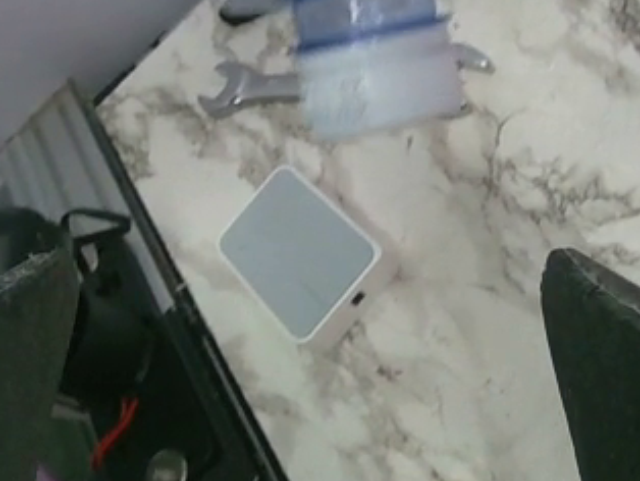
Say whether the point at [526, 43] is located less than 0.2 m from the camera that shot this.
No.

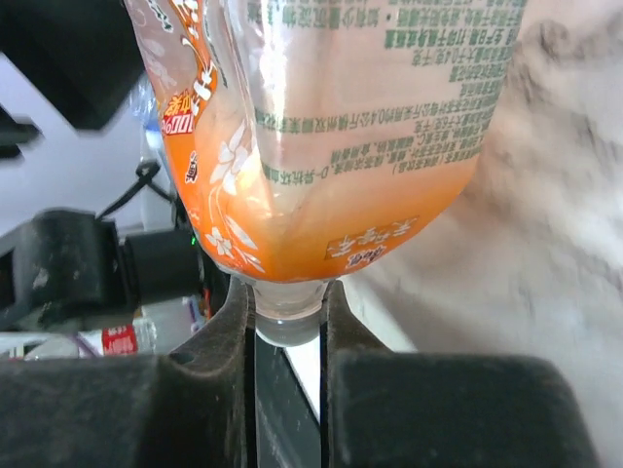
Say whether the point at [64, 181] is located less than 0.8 m from the camera that shot this.
Yes.

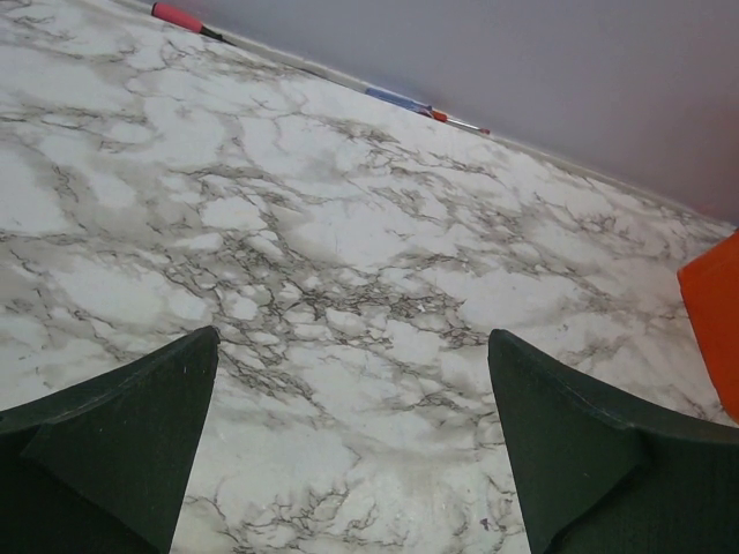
Say whether the point at [641, 20] is located less than 0.7 m from the camera that shot this.
Yes.

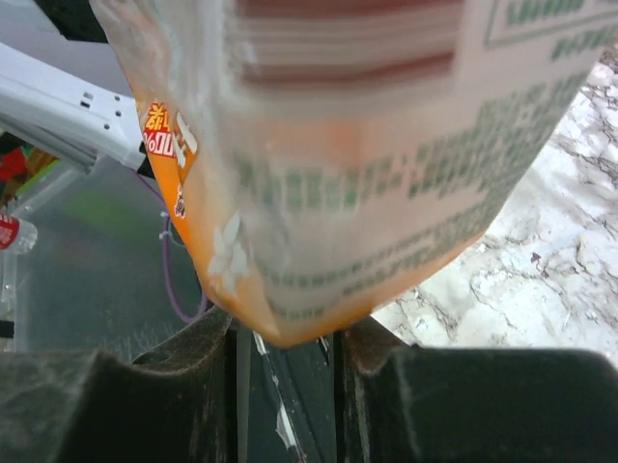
Say whether the point at [80, 422] is located less than 0.057 m from the camera that shot this.
Yes.

